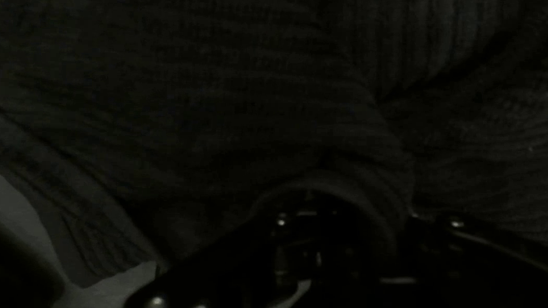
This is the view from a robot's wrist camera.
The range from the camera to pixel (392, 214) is 12.4 centimetres.
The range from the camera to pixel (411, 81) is 14.2 centimetres.
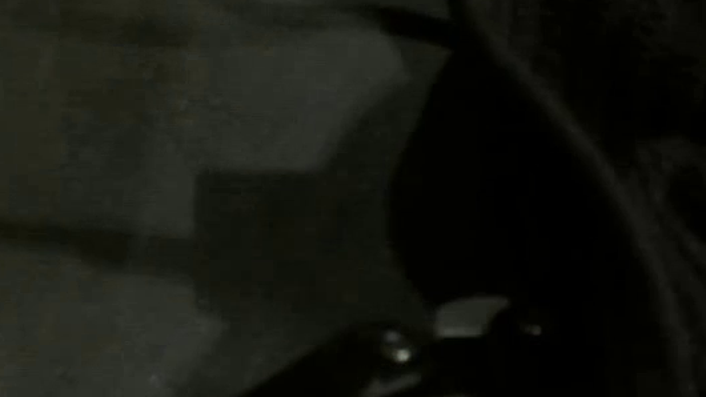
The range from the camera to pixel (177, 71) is 20.5 centimetres.
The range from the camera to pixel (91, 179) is 20.9 centimetres.
